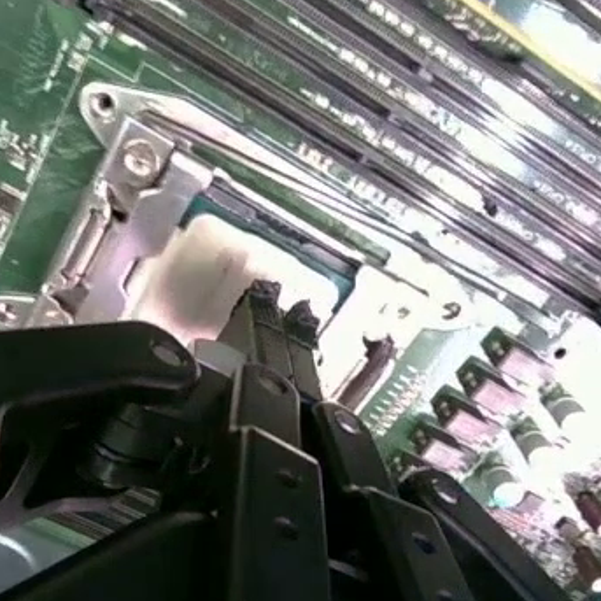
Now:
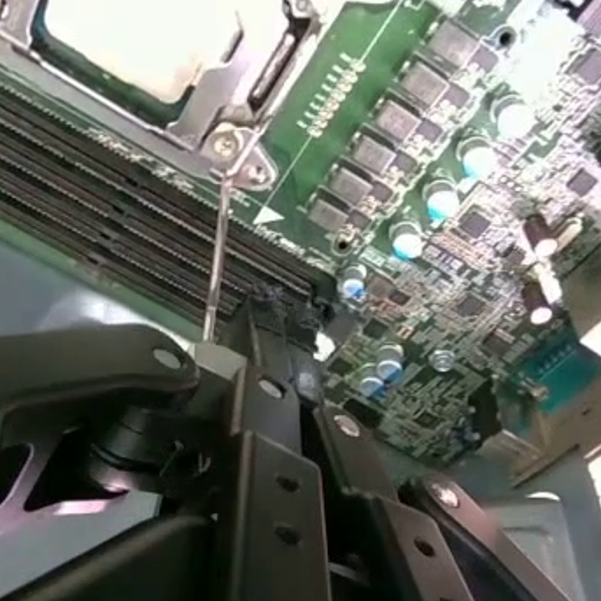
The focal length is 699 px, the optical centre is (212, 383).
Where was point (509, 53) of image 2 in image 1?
[562, 364]
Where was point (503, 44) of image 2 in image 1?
[558, 357]
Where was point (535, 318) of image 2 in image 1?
[594, 586]
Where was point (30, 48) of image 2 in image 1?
hidden
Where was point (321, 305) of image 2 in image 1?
hidden
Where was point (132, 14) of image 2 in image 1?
hidden
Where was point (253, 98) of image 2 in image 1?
hidden
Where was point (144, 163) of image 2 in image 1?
hidden
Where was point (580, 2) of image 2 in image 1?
out of view
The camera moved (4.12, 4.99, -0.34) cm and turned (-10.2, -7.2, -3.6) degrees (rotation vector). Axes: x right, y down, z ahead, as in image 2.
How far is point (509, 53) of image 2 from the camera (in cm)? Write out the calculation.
In image 1: (562, 364)
Lens distortion: small
With the camera's turn undone = (562, 364) rotated by (10.2, 7.2, 3.6) degrees = (693, 258)
Shift in y = 258 - 53 = 205 px
Pixels from centre = 258 - 383 = -125 px
Depth = (focal length × move down - pixels from centre × move ahead) / shift = (699 × 4.99 - (-125) × (-0.34)) / 205 = (3488.01 - 42.5) / 205 = 3445.51 / 205 = 16.8 cm
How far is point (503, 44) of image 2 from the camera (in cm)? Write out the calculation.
In image 1: (558, 357)
Lens distortion: small
With the camera's turn undone = (558, 357) rotated by (10.2, 7.2, 3.6) degrees = (690, 250)
Shift in y = 250 - 44 = 206 px
Pixels from centre = 250 - 383 = -133 px
Depth = (focal length × move down - pixels from centre × move ahead) / shift = (699 × 4.99 - (-133) × (-0.34)) / 206 = (3488.01 - 45.22) / 206 = 3442.79 / 206 = 16.7 cm
